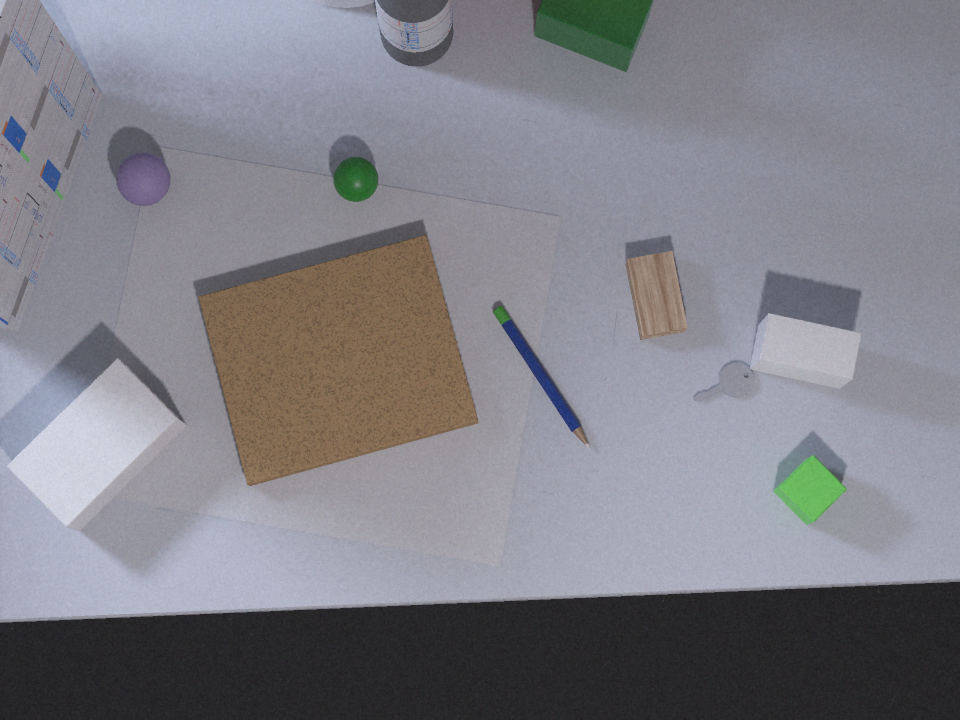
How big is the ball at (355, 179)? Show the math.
Actual span ≈ 3.6 cm
Edge pixels: (333, 179), (378, 179)
Apparent span = 378 - 333 = 45 px
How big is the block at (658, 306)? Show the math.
Actual span ≈ 6.5 cm
Edge pixels: (648, 255), (664, 335)
Apparent span = √((664 - 648)² + (335 - 255)²) = 82 px
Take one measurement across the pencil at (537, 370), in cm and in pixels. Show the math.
Actual span ≈ 13.3 cm
Edge pixels: (497, 308), (589, 448)
Apparent span = √((589 - 497)² + (448 - 308)²) = 168 px
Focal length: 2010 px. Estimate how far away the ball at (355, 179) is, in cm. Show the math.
Depth = focal length × actual span / apparent span = 2010 × 3.6 / 45 = 160.8 cm
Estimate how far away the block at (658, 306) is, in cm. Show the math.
Depth = focal length × actual span / apparent span = 2010 × 6.5 / 82 = 159.3 cm
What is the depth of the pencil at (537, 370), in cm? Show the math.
Depth = focal length × actual span / apparent span = 2010 × 13.3 / 168 = 159.1 cm
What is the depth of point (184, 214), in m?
1.620
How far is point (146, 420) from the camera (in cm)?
154.5
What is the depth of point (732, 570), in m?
1.582
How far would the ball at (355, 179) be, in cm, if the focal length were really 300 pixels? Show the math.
Depth = focal length × actual span / apparent span = 300 × 3.6 / 45 = 24.0 cm
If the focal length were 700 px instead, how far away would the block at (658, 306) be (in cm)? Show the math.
Depth = focal length × actual span / apparent span = 700 × 6.5 / 82 = 55.5 cm
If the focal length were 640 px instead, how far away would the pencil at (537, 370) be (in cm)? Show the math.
Depth = focal length × actual span / apparent span = 640 × 13.3 / 168 = 50.7 cm
